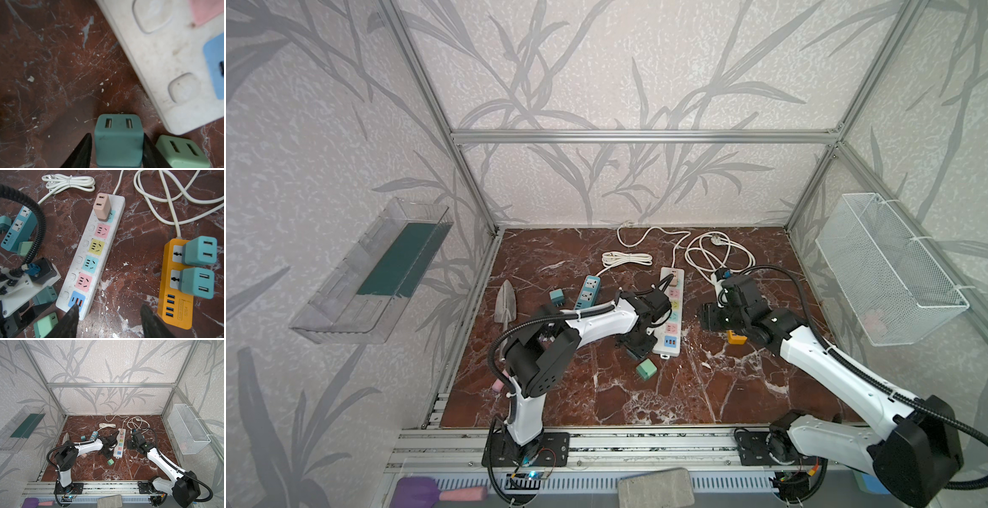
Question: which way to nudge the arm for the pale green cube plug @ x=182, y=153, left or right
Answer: Right.

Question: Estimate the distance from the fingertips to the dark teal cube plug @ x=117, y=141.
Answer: Approx. 0.023 metres.

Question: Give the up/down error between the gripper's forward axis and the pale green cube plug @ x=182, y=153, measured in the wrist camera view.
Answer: 0.005 metres down.

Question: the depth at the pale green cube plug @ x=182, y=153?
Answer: Approx. 0.088 metres.

